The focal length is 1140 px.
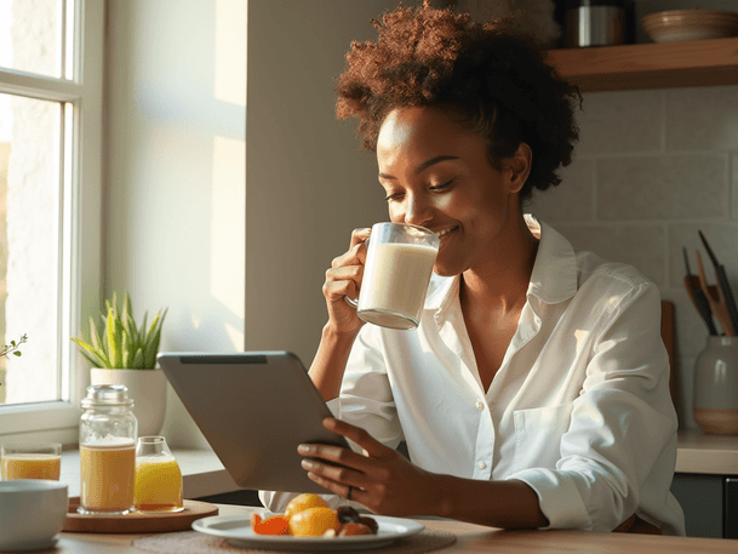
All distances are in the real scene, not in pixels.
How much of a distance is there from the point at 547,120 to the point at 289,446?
0.84 m

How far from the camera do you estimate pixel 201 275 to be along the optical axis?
253 cm

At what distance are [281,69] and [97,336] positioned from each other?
2.40 ft

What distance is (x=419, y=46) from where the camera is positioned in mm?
1852

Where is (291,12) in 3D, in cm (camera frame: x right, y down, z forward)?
(-18, -61, 265)

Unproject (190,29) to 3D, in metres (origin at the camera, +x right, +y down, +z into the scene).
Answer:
(-0.40, -0.55, 2.55)

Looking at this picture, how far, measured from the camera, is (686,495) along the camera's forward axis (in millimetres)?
2464

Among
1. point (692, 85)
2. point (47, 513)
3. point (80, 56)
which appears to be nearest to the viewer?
point (47, 513)

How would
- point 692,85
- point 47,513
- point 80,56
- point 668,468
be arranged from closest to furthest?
point 47,513, point 668,468, point 80,56, point 692,85

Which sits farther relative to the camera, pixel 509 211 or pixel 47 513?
pixel 509 211

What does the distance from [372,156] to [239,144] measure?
1.98ft

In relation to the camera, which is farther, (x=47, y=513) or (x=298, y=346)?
(x=298, y=346)

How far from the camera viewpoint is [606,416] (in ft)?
5.10

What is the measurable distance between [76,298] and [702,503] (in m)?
1.46

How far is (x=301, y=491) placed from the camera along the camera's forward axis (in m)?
1.43

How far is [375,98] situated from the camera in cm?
190

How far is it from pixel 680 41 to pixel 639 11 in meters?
0.40

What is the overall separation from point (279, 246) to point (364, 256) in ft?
2.64

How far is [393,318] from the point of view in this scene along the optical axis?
1655 millimetres

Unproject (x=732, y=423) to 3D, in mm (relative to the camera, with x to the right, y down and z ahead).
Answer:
(877, 354, 2749)

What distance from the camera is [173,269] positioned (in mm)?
2571

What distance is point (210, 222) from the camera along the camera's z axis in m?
2.52

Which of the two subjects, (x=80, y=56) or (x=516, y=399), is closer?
(x=516, y=399)
